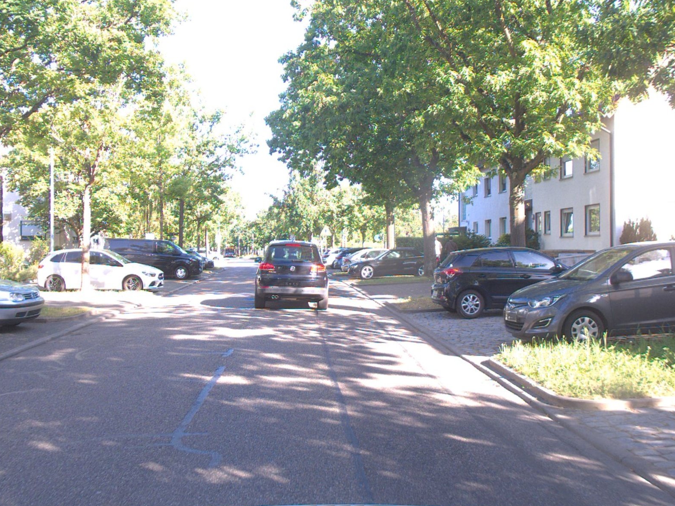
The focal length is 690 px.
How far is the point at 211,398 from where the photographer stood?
690 centimetres

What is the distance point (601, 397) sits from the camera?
6.83 meters

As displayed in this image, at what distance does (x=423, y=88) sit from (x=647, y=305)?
9578 millimetres

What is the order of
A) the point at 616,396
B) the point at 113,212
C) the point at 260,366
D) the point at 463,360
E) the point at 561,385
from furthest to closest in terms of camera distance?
the point at 113,212 > the point at 463,360 > the point at 260,366 > the point at 561,385 > the point at 616,396

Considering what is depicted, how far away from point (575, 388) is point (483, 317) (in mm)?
7829

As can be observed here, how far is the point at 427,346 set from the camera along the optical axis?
11153mm

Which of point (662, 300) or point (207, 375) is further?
point (662, 300)

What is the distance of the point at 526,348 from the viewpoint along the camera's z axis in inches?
371

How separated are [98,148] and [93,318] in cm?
849

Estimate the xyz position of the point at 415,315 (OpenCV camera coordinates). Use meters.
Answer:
(1.80, 1.38, 15.97)

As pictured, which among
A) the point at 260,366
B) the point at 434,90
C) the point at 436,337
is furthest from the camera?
the point at 434,90

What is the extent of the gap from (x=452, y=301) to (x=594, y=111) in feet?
20.0

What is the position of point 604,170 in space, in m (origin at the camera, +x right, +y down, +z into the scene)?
(11.93, -3.52, 31.34)

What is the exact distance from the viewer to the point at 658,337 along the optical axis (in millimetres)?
9478

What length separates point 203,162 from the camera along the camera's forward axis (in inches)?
1615

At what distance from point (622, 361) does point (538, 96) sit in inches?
350

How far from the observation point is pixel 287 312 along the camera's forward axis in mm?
15851

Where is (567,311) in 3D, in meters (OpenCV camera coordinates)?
(3.33, 0.80, 10.14)

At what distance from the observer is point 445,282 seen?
50.3 feet

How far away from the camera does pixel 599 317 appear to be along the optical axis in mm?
10160

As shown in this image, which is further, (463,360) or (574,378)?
(463,360)

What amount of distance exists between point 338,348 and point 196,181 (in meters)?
35.5

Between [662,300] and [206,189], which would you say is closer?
[662,300]
